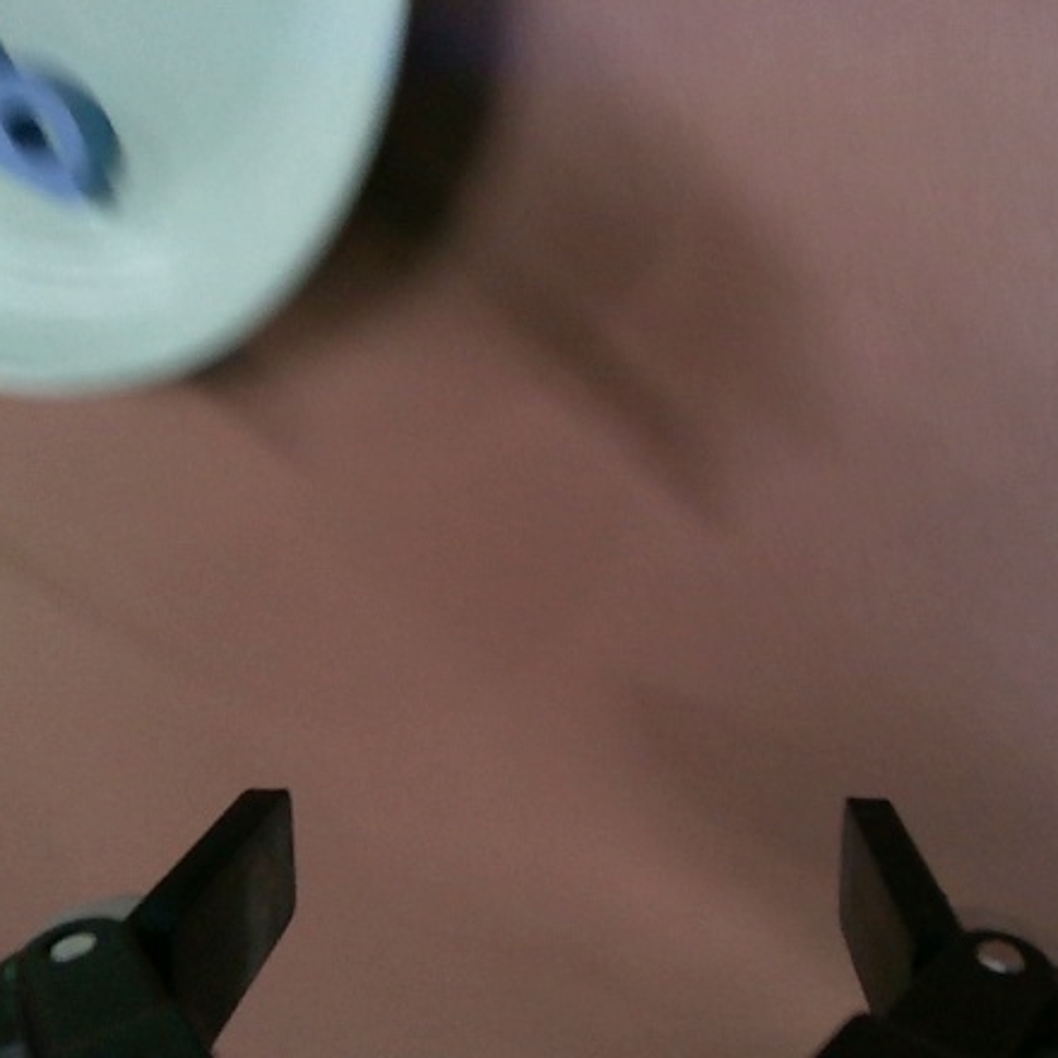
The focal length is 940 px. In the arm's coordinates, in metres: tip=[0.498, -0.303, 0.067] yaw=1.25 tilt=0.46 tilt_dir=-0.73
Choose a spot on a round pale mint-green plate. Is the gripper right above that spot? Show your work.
Round pale mint-green plate: at (232, 30)
Going straight down, the gripper lands at: (642, 599)
Error right in the image ≈ -0.074 m
Error up in the image ≈ 0.127 m
Image right, in the arm's axes = (cos(yaw), sin(yaw)) = (cos(1.25), sin(1.25)) = (0.315, 0.949)
Image up, in the arm's axes = (-sin(yaw), cos(yaw)) = (-0.949, 0.315)
Move = error right × image right + error up × image up = -0.074 × (0.315, 0.949) + 0.127 × (-0.949, 0.315) = (-0.144, -0.030) m
Goal = tip + move = (0.498, -0.303) + (-0.144, -0.030) = (0.354, -0.333) m
Length of the move = √((-0.144)² + (-0.030)²) = 0.147 m
Lined up (within 0.02 m)? 0.147 ≥ 0.02, so no
